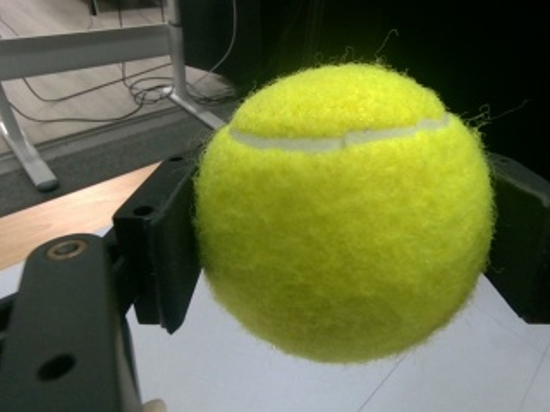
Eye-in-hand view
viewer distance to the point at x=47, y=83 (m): 2.17
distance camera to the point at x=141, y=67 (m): 2.47
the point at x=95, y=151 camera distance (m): 1.71
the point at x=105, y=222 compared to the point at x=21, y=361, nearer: point at x=21, y=361
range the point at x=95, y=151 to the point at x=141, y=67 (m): 1.00
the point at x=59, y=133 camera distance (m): 1.80
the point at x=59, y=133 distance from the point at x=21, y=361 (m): 2.02
